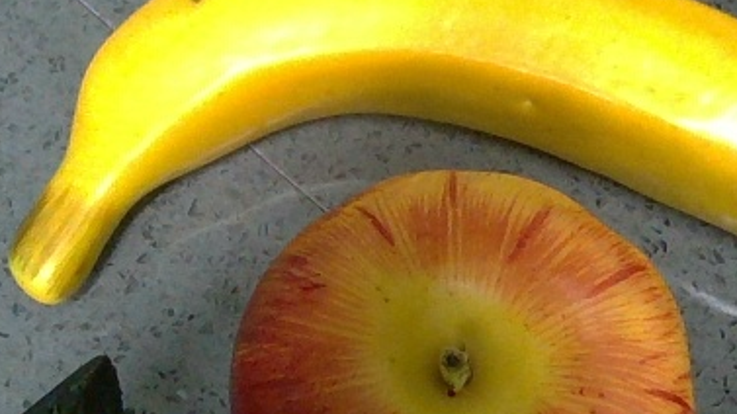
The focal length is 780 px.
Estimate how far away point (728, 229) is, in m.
0.162
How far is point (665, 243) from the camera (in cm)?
17.4
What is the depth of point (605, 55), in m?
0.151
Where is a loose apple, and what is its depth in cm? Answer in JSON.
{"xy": [460, 411], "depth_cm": 9.8}
